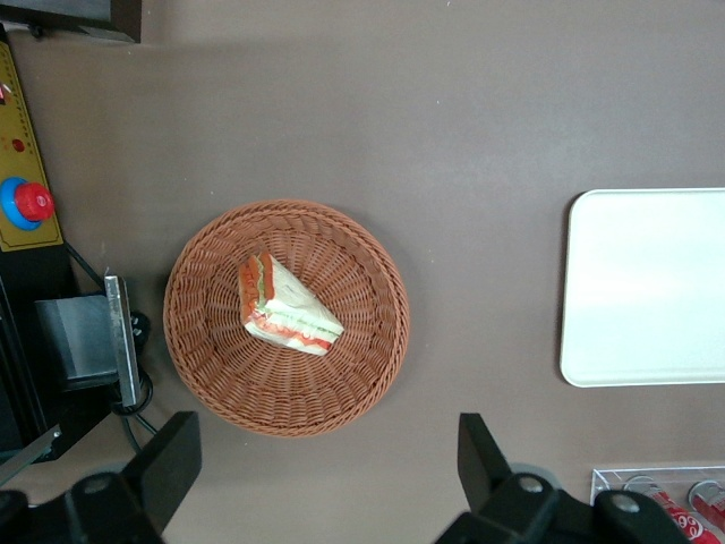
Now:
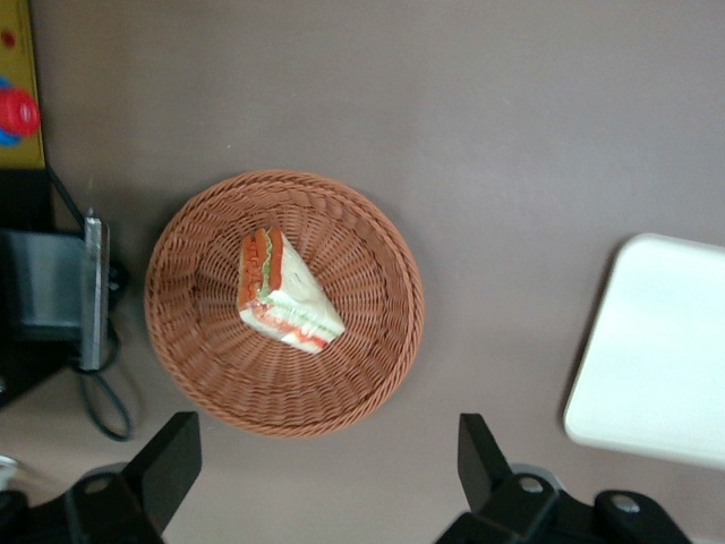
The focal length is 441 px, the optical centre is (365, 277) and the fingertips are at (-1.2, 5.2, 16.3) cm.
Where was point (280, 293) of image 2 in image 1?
[275, 301]
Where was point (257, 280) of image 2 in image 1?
[255, 297]
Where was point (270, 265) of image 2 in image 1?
[263, 282]
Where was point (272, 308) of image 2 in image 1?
[271, 316]
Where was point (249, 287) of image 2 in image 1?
[249, 303]
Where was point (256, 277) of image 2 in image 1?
[254, 294]
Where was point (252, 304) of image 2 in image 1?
[253, 316]
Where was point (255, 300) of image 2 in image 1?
[255, 312]
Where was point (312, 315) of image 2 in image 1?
[308, 318]
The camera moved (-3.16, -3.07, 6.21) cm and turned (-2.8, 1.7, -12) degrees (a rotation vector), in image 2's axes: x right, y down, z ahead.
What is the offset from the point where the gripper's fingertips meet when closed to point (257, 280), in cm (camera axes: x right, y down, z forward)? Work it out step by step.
Same point in image 1: (255, 297)
Lens distortion: small
Corrected for the turn = (255, 297) rotated by (2.8, -1.7, 12) degrees = (242, 251)
Disparity in y = 251 - 280 = -29 px
Pixels from centre = 251 - 277 = -26 px
Depth = (focal length * move down - pixels from centre * move ahead) / disparity = (441 * (-3.07) - (-26) * 6.21) / (-29) = (-1353.87 - (-161.46)) / (-29) = -1192.41 / (-29) = 41.1 cm
Right of the camera = (x - centre x) * depth / focal length = (257 - 365) * 41.1 / 441 = -10.1 cm
Down from the camera = (y - centre y) * depth / focal length = (280 - 277) * 41.1 / 441 = 0.3 cm
From the fingertips = (right, down, depth) - fingertips = (-10.1, 0.3, 41.1) - (-1.2, 5.2, 16.3) = (-8.9, -4.9, 24.8) cm
Between the fingers? no
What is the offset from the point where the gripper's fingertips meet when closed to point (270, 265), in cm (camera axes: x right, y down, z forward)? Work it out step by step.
Same point in image 1: (263, 282)
Lens distortion: small
Corrected for the turn = (263, 282) rotated by (2.8, -1.7, 12) degrees = (252, 238)
Disparity in y = 238 - 265 = -27 px
Pixels from centre = 238 - 277 = -39 px
Depth = (focal length * move down - pixels from centre * move ahead) / disparity = (441 * (-3.07) - (-39) * 6.21) / (-27) = (-1353.87 - (-242.19)) / (-27) = -1111.68 / (-27) = 41.2 cm
Right of the camera = (x - centre x) * depth / focal length = (270 - 365) * 41.2 / 441 = -8.9 cm
Down from the camera = (y - centre y) * depth / focal length = (265 - 277) * 41.2 / 441 = -1.1 cm
From the fingertips = (right, down, depth) - fingertips = (-8.9, -1.1, 41.2) - (-1.2, 5.2, 16.3) = (-7.7, -6.3, 24.9) cm
Between the fingers? no
